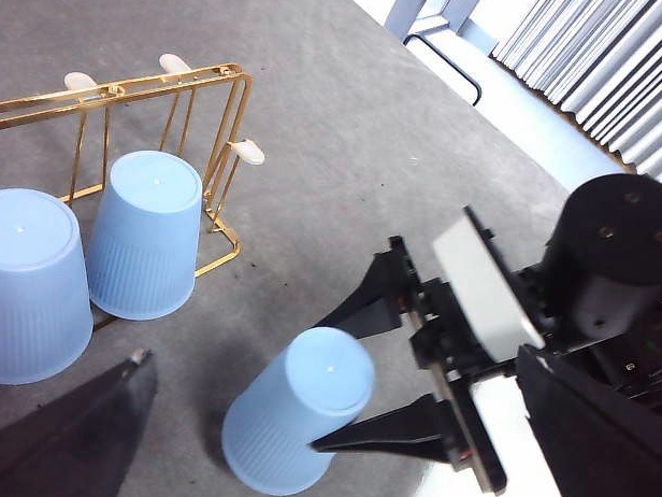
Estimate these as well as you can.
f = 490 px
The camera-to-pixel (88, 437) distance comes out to 3.8 inches.
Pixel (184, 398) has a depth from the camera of 15.4 inches.
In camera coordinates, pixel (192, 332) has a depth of 16.8 inches.
